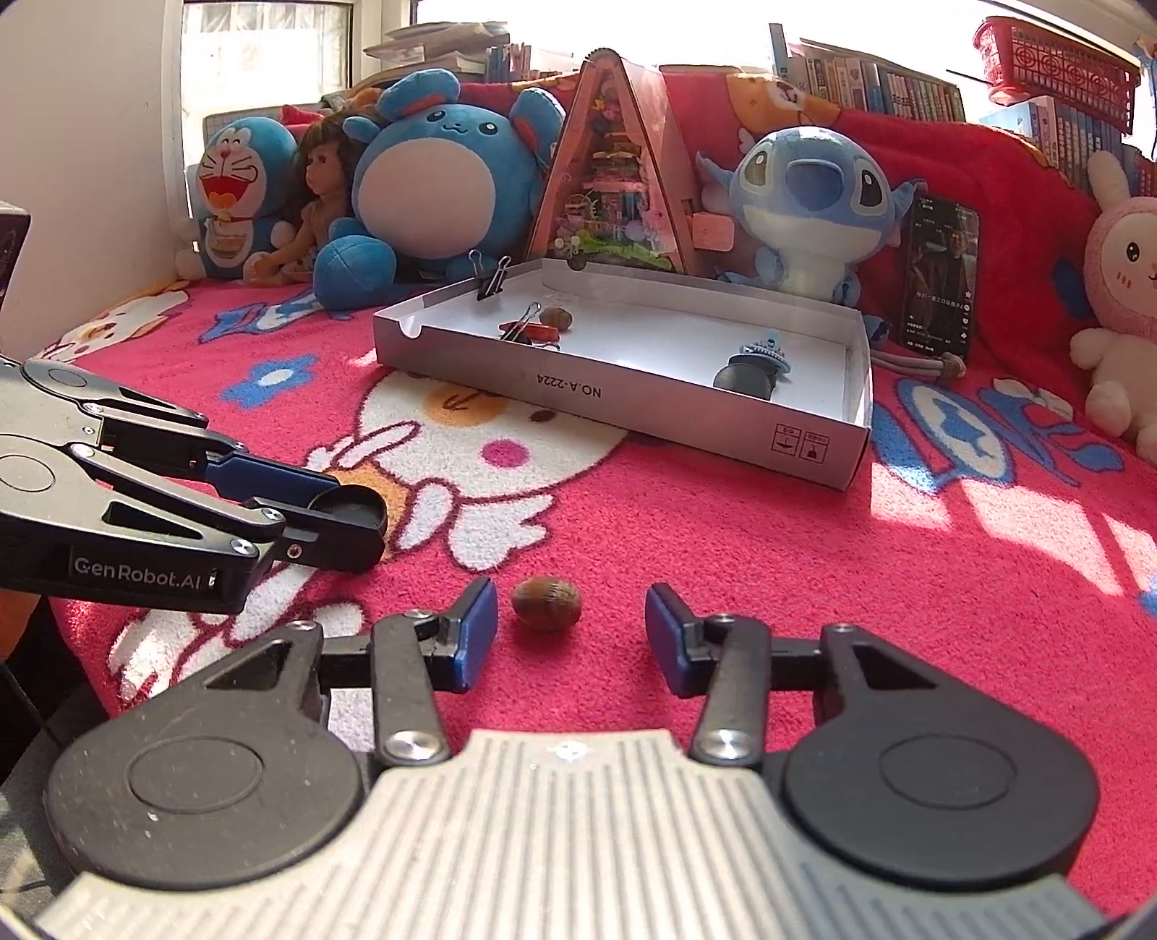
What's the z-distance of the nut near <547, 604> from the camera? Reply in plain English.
The z-distance from the camera to the nut near <547, 604> is 16.2 centimeters.
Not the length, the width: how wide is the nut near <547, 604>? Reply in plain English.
The true width of the nut near <547, 604> is 2.2 centimeters.
